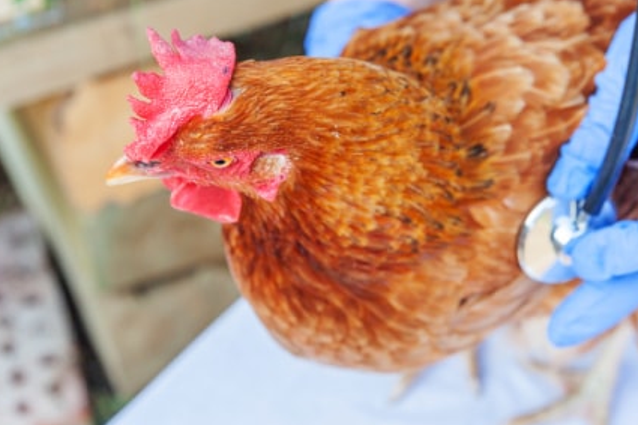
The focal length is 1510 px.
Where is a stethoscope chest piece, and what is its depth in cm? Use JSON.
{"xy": [548, 239], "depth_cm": 61.5}
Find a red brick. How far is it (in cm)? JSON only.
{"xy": [5, 346], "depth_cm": 105.8}
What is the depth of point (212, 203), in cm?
59.6
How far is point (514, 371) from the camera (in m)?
0.72
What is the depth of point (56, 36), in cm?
90.1
